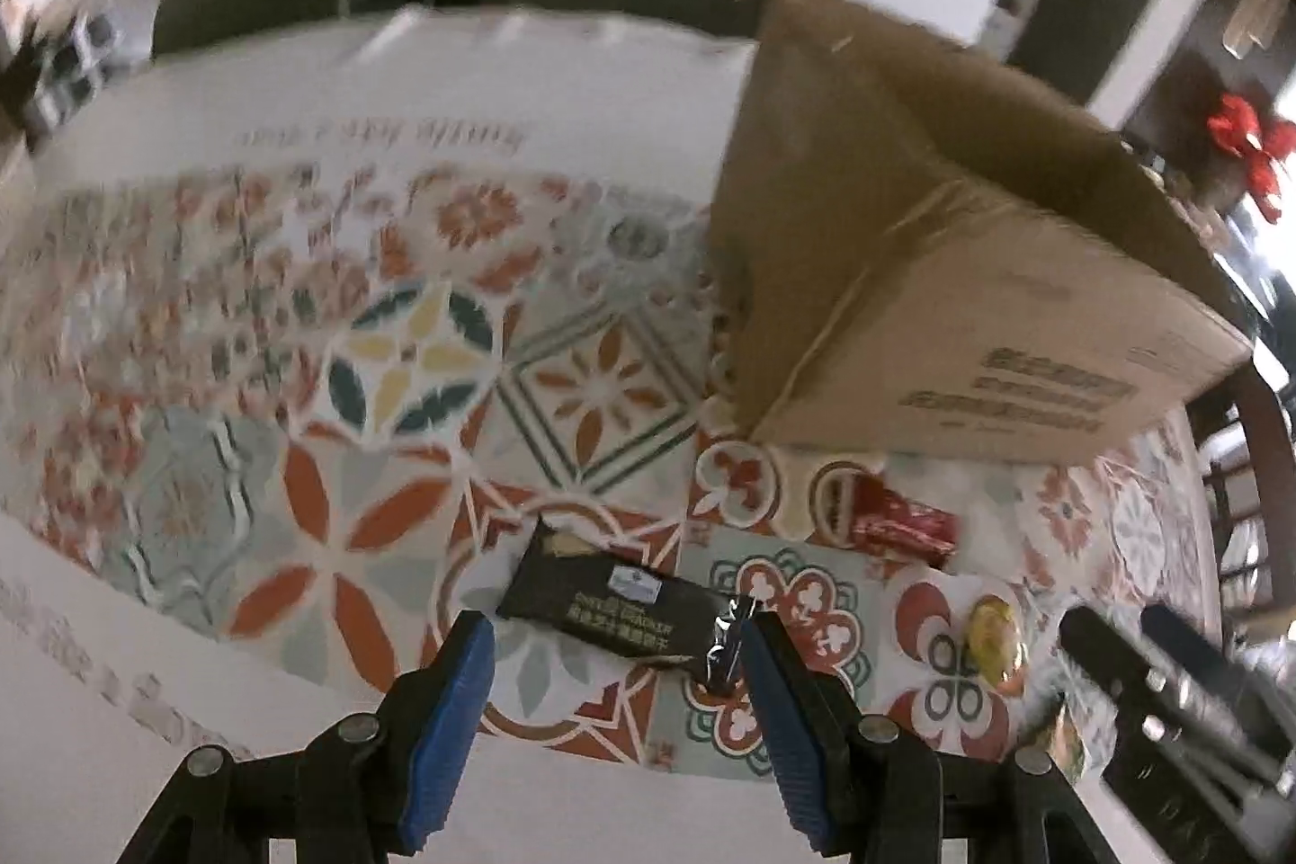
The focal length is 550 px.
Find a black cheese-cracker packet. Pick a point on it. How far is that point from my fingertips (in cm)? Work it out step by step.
Where the fingertips would meet: at (616, 628), depth ≈ 13.1 cm
Black cheese-cracker packet: at (626, 609), depth ≈ 19.5 cm
Ahead = object depth − fingertip depth = 19.5 − 13.1 = 6.4 cm
Right of the fingertips ≈ 0.3 cm
Down from the fingertips ≈ 1.0 cm
Total distance = √(ahead² + right² + down²) = √(6.4² + 0.3² + 1.0²) = 6.5 cm
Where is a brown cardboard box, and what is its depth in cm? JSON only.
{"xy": [951, 263], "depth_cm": 11.7}
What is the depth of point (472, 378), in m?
0.236
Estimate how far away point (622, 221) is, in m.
0.280
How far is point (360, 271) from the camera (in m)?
0.255
